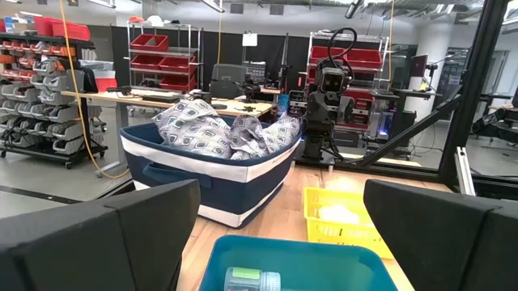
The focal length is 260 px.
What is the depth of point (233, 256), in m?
0.305
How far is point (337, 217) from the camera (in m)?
0.395
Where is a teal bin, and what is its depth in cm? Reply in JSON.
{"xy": [292, 259], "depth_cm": 30.5}
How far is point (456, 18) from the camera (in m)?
3.502
